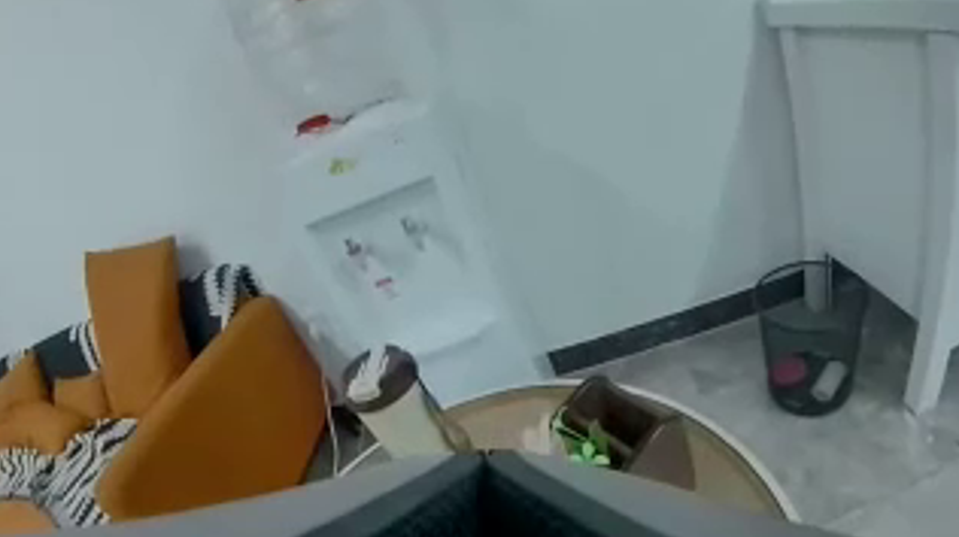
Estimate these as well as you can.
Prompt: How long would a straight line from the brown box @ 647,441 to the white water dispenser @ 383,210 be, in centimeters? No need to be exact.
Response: About 55 cm, straight-line.

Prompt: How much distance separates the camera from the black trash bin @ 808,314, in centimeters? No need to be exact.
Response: About 111 cm from the camera.

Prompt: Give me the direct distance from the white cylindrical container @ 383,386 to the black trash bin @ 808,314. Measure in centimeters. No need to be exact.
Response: Around 119 cm, point to point.

